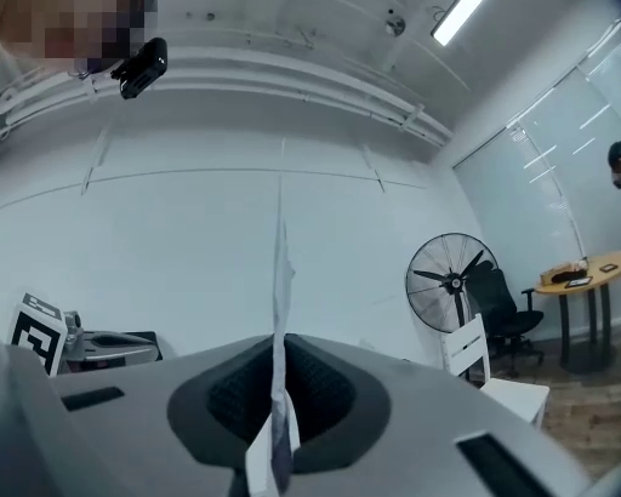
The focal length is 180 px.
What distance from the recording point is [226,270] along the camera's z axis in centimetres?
92.1

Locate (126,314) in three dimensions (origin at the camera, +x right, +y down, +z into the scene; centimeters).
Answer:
(-92.7, 34.8, 62.9)

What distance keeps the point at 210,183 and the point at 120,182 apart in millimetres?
627

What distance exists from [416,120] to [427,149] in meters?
0.784

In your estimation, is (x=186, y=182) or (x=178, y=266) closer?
(x=178, y=266)

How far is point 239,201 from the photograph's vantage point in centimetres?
106.6

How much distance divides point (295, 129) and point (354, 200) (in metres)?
0.860

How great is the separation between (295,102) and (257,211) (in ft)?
4.877

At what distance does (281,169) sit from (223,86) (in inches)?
29.28

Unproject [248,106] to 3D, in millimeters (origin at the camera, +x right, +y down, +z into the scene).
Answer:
(-549, -1357, 1402)

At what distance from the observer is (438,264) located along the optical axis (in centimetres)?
135.7

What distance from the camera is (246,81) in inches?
38.51

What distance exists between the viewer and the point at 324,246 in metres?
1.222

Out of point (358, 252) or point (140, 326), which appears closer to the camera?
point (140, 326)

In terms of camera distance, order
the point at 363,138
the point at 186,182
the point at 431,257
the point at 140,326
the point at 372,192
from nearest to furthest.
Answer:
the point at 140,326 → the point at 186,182 → the point at 431,257 → the point at 372,192 → the point at 363,138

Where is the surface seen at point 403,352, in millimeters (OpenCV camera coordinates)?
(714, 768, 1223)

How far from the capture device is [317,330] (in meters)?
1.027

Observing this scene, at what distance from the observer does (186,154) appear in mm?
1015

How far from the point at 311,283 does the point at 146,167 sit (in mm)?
1341

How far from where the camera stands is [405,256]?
1521mm

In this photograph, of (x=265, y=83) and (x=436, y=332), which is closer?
(x=265, y=83)

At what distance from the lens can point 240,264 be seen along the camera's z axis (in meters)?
0.963

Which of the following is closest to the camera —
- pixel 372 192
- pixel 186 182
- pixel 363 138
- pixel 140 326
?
pixel 140 326
